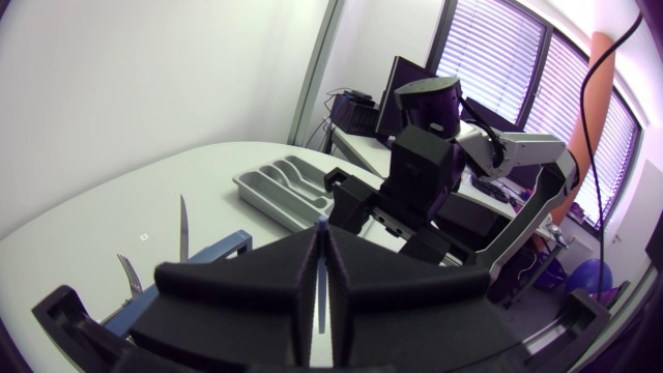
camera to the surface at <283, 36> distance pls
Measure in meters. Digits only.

0.977

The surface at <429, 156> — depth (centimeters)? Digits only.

15.2

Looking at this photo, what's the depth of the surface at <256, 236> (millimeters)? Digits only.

514

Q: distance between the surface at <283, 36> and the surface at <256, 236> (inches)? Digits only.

35.8

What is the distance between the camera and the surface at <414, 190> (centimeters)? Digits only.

18.1

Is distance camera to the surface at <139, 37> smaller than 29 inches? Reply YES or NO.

YES

